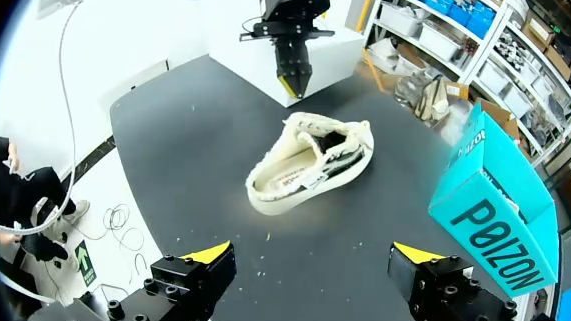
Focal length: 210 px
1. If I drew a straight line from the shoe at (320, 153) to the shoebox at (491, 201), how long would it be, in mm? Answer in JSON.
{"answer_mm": 304}
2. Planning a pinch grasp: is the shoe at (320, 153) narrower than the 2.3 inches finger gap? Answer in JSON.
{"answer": false}
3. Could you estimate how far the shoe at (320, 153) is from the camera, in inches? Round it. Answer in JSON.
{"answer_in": 12}
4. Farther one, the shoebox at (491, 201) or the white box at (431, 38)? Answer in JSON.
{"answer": "white box"}
